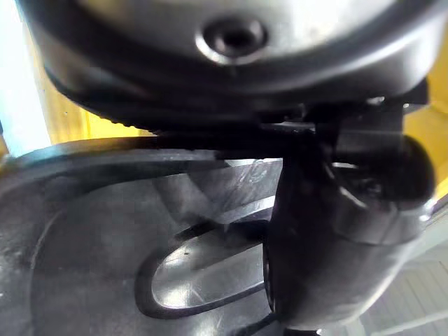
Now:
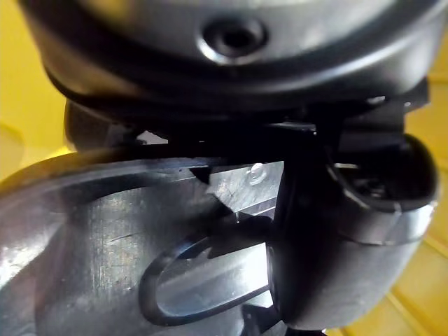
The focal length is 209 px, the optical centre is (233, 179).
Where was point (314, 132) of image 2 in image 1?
on the gripper
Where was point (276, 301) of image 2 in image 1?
on the gripper
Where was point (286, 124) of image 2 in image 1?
on the gripper
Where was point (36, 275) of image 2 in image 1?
moved
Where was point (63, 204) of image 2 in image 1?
moved
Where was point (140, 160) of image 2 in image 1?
moved
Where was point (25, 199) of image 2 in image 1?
moved
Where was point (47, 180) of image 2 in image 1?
moved
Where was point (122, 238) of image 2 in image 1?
moved
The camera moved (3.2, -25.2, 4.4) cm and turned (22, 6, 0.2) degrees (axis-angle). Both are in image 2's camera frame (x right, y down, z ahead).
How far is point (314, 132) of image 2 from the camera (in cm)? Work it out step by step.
In image 1: it moves with the camera, so can't triangulate
Estimated depth ≈ 6.9 cm
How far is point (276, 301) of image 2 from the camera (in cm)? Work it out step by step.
In image 1: it moves with the camera, so can't triangulate
Estimated depth ≈ 8.5 cm
